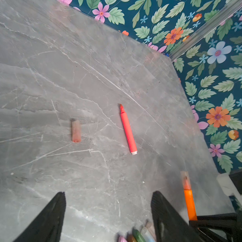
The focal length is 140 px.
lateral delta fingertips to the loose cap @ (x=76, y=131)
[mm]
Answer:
Left 60 millimeters
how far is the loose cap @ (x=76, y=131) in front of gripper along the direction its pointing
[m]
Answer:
0.156 meters
